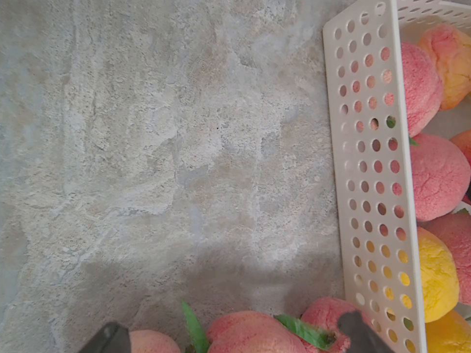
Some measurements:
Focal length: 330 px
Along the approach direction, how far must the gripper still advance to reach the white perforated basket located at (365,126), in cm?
16.4 centimeters.
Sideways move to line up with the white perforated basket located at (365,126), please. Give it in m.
0.094 meters to the right.
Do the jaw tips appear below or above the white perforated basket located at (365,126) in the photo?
Below.
